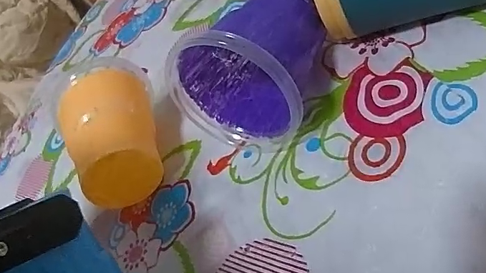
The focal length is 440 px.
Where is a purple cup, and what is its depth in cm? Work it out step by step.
Position in the image: (237, 79)
Edges: (188, 116), (326, 32)
Size in pixels = sqrt((326 - 188)^2 + (116 - 32)^2) = 162 px
Physical size: about 9.4 cm
Distance = focal length * physical size / size in pixels = 440 * 9.4 / 162 = 25.5 cm
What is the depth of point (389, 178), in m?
0.203
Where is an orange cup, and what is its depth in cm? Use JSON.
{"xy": [107, 128], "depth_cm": 24.1}
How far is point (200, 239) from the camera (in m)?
0.235
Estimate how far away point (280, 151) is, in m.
0.242
